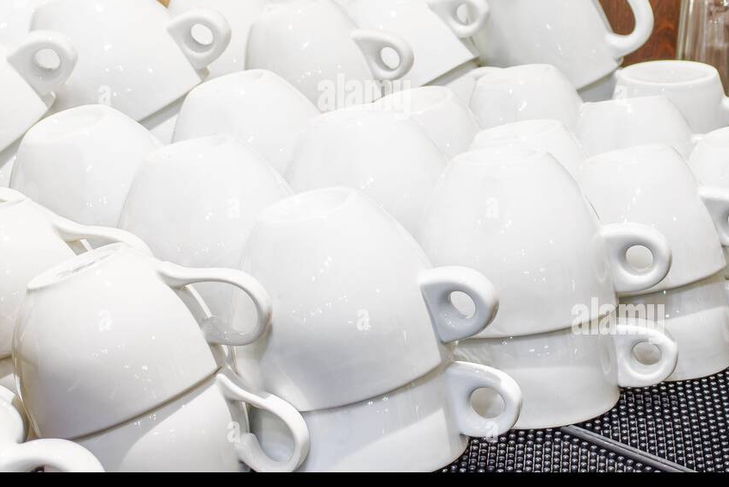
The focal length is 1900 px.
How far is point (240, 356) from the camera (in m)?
0.83
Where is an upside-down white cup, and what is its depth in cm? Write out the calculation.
Pixel: (349, 302)
Endpoints: (233, 302), (491, 321)
Size in the image = √((491 − 233)² + (321 − 302)²) = 259 px
True size ≈ 10.9 cm
Depth = focal length × true size ÷ size in the image = 1900 × 10.9 ÷ 259 = 80.0 cm
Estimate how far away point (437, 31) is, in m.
1.14
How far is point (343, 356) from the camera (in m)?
0.80
